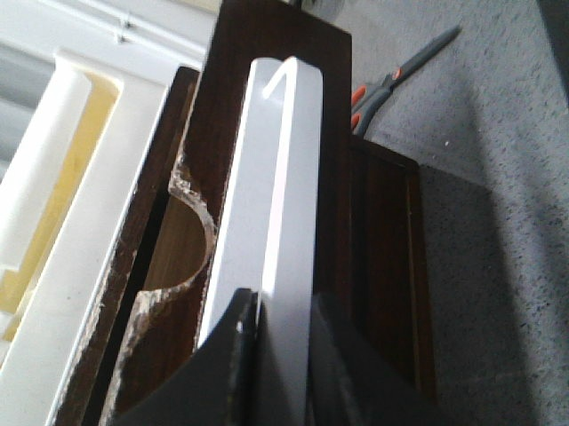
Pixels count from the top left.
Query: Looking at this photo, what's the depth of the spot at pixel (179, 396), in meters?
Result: Close to 0.067 m.
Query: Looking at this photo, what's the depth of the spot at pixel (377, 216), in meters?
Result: Close to 0.314 m.
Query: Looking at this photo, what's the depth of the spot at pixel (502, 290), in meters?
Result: Close to 0.255 m.
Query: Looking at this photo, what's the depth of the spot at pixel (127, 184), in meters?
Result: Close to 0.252 m.
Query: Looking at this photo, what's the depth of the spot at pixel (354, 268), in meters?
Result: Close to 0.283 m.
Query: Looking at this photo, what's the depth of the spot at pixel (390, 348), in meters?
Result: Close to 0.268 m.
